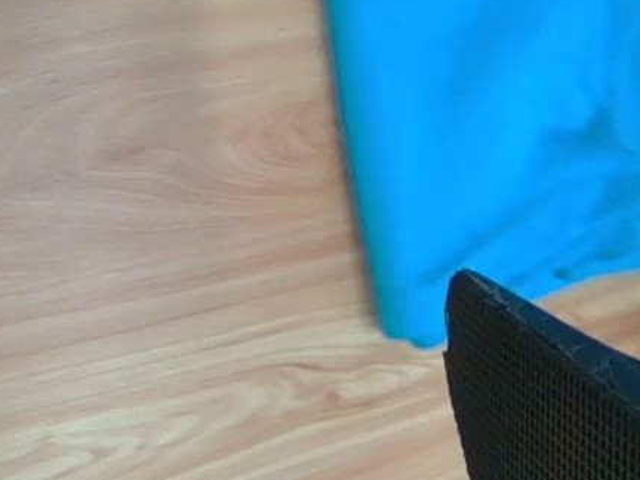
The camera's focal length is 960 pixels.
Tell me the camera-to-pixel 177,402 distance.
30.8 centimetres.
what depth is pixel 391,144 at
33.0 centimetres.
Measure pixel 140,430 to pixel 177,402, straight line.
1.5 centimetres.
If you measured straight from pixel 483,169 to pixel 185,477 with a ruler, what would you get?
15.0 centimetres.
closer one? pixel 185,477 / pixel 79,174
Pixel 79,174.
